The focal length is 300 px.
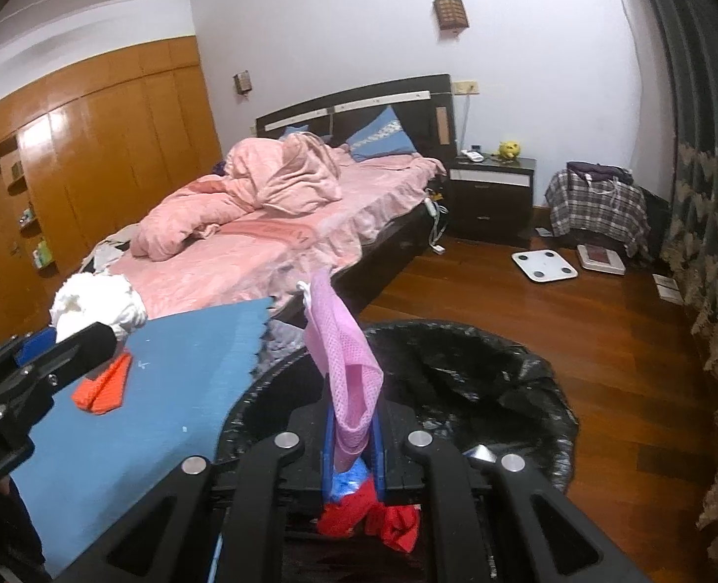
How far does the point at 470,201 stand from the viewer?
5.254 feet

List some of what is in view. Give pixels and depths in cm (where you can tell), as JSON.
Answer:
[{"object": "pink mesh pouch", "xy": [346, 372]}, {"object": "wooden floor", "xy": [573, 313], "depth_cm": 104.6}, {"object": "white drawstring", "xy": [306, 291]}]

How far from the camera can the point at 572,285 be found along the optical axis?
3.898ft

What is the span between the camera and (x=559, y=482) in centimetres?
16.1

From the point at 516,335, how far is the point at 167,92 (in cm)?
392.2

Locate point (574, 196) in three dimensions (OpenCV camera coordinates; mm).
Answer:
(1170, -531, 1284)

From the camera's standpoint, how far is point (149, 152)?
2.468 m

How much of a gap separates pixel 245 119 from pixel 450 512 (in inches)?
138.68

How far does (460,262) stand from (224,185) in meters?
1.252

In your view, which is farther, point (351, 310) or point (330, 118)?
point (330, 118)

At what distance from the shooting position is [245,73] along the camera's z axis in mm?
2358

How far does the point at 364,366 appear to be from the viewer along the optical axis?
0.103 meters

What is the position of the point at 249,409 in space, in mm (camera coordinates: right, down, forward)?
(-119, 127, 297)

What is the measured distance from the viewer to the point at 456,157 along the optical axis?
1765 mm

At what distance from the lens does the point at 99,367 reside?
0.098m

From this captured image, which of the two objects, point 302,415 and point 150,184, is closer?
point 302,415

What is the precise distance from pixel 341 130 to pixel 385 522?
7.946ft

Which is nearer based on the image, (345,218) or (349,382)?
(349,382)
